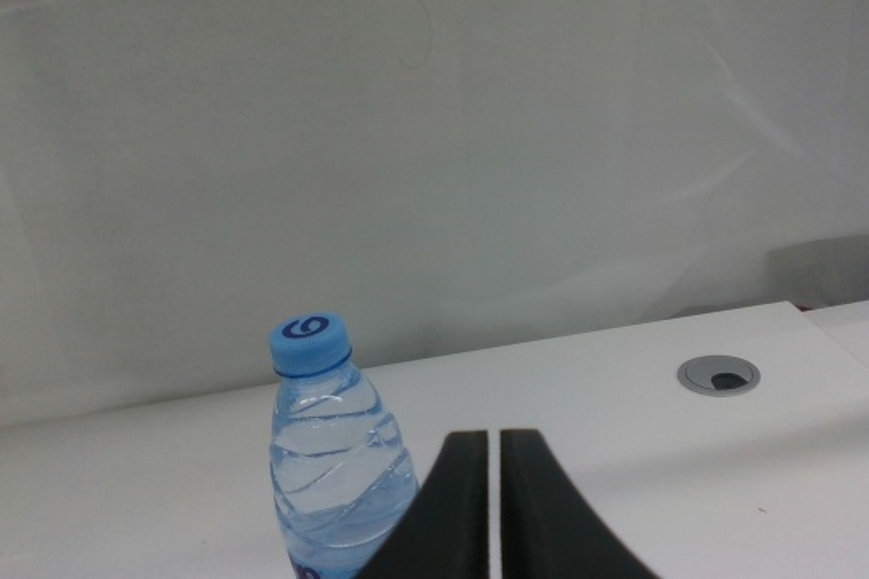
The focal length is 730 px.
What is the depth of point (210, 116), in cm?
53.1
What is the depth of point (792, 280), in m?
0.668
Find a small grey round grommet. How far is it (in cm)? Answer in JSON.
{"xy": [713, 375], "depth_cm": 53.2}
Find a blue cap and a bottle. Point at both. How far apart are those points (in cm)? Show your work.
Blue cap: pixel (308, 340), depth ≈ 27.5 cm
Bottle: pixel (345, 483), depth ≈ 28.9 cm
Offset in the image plane ≈ 5.9 cm
Depth offset = 28.9 - 27.5 = 1.4 cm
Total distance = sqrt(offset in the image plane^2 + depth offset^2) = sqrt(5.9^2 + 1.4^2) = 6.1 cm
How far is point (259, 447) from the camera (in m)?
0.531
